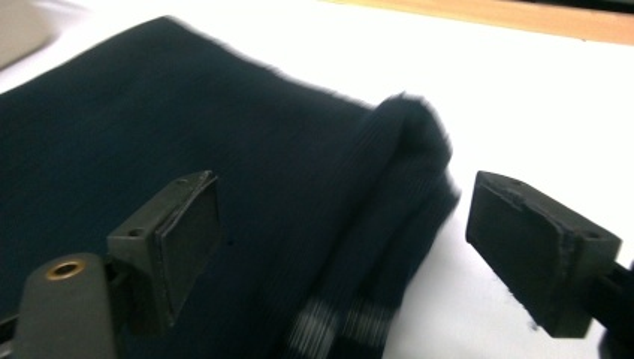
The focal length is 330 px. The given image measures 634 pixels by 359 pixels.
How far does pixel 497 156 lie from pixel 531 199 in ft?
0.381

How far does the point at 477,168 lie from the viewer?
17.6 centimetres

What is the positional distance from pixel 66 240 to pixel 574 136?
0.273 m

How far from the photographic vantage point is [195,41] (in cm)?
23.7

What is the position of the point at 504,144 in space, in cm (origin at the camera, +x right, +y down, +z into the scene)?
(10.8, -2.0, 18.6)

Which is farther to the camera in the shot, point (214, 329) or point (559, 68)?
point (559, 68)

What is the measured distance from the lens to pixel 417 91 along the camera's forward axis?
8.62 inches

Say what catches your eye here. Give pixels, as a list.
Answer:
- garment (151, 135)

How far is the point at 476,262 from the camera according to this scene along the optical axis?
14.3 centimetres

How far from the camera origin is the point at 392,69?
23.7cm

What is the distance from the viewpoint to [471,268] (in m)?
0.142

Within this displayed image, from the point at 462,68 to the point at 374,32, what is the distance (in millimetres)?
81

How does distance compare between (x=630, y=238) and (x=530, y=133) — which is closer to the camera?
(x=630, y=238)

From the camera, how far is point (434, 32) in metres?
0.266

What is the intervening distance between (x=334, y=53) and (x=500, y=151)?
0.470 ft

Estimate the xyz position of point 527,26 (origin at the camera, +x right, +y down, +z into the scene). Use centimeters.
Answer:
(18.6, -13.5, 28.4)

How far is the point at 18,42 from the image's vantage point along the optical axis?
0.272m

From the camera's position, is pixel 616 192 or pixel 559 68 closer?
pixel 616 192
